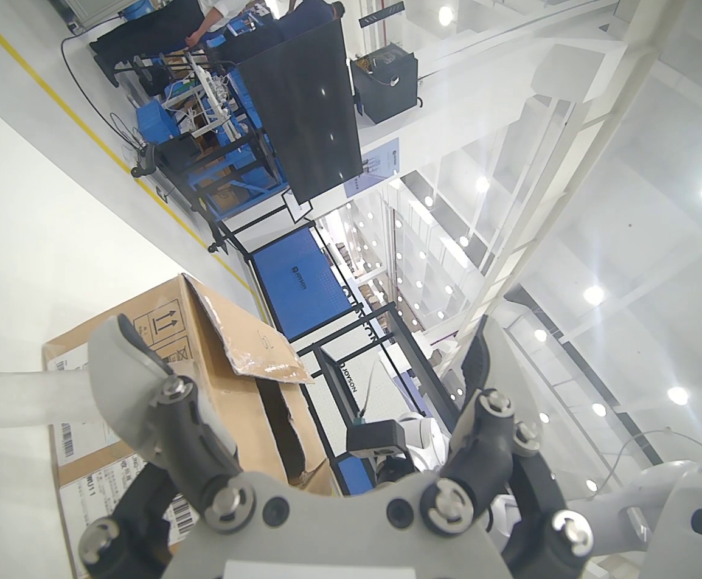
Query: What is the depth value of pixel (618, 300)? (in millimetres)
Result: I'd say 7102mm.
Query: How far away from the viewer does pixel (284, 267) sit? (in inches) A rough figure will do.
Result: 158in from the camera.
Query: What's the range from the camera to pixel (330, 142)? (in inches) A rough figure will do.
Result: Somewhere near 113in.
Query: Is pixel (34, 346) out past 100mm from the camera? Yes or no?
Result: Yes
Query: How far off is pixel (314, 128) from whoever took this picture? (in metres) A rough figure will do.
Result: Maybe 2.66m.
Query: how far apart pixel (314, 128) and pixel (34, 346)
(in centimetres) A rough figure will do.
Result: Straight line: 285cm.
